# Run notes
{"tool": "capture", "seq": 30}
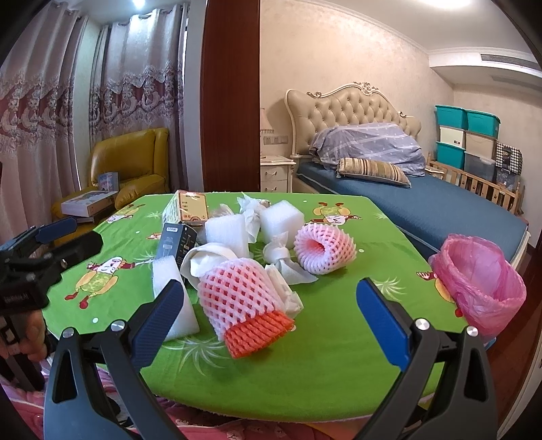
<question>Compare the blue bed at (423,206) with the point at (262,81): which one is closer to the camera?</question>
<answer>blue bed at (423,206)</answer>
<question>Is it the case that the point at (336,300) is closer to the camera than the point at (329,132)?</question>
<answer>yep</answer>
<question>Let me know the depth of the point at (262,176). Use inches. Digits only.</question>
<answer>71.7</answer>
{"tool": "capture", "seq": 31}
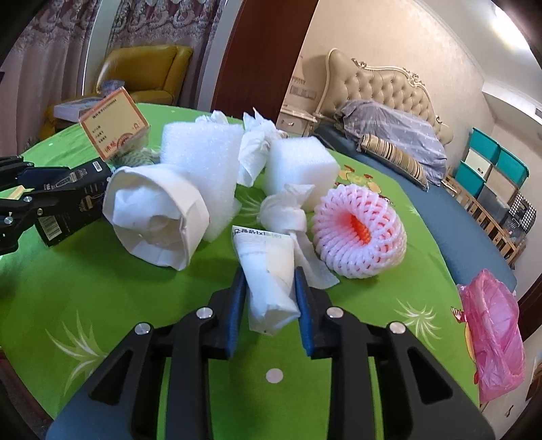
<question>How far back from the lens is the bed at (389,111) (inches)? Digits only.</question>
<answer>54.5</answer>
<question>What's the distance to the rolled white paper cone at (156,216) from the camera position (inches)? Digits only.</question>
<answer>4.3</answer>
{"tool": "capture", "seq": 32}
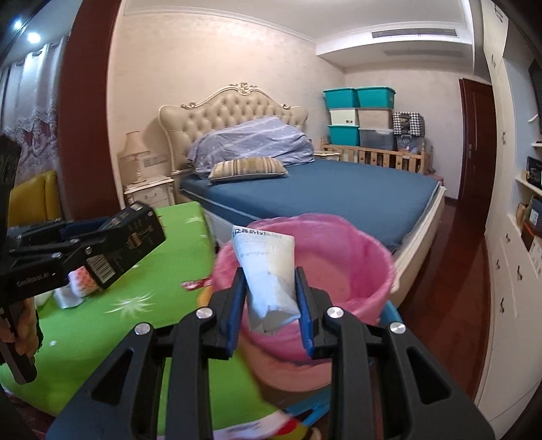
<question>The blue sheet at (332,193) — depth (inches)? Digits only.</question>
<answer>41.8</answer>
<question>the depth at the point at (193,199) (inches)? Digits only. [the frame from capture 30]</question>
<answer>12.3</answer>
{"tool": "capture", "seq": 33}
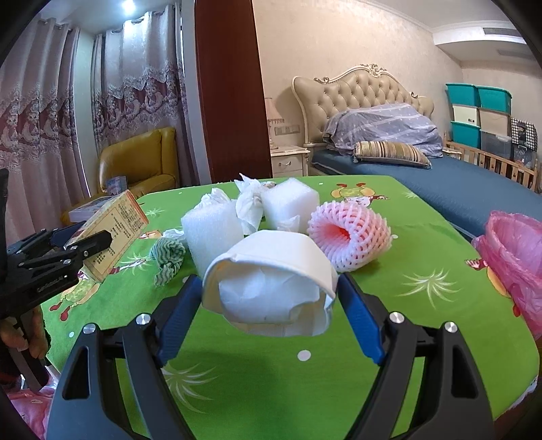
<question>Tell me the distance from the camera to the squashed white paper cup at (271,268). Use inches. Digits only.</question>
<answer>3.9</answer>
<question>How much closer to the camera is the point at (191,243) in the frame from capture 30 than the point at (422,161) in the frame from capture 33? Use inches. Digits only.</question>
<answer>31.1</answer>
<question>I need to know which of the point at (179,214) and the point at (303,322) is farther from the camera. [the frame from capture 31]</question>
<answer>point at (179,214)</answer>
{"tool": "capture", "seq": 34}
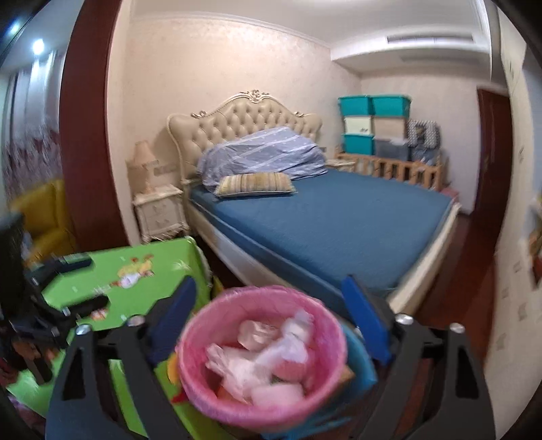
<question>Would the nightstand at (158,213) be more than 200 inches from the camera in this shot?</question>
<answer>nope</answer>
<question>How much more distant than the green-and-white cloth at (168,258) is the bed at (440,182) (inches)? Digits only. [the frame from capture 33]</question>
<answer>23.1</answer>
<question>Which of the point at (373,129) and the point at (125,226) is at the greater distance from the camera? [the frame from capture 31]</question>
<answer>point at (373,129)</answer>
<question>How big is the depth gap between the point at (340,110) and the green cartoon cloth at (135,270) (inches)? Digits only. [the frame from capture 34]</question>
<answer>102.9</answer>
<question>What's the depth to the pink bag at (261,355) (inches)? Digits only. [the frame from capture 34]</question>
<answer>11.1</answer>
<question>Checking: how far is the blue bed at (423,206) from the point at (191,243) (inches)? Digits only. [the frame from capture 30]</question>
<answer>46.3</answer>
